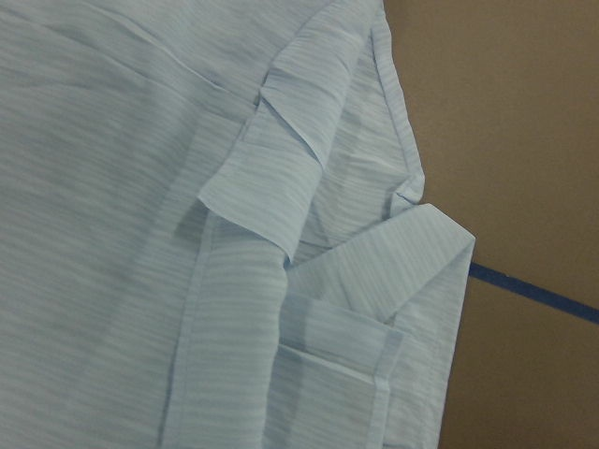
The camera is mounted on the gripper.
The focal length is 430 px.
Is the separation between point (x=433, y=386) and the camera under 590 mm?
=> yes
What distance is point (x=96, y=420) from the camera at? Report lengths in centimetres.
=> It's roughly 21.1 cm from the lens.
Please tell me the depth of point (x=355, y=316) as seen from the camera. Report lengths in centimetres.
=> I'd say 25.2 cm.
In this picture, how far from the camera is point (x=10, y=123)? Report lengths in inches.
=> 9.6 in, roughly.
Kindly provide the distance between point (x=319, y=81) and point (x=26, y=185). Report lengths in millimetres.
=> Close to 188 mm.
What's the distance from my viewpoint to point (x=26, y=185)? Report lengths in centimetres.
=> Roughly 23.8 cm from the viewpoint.
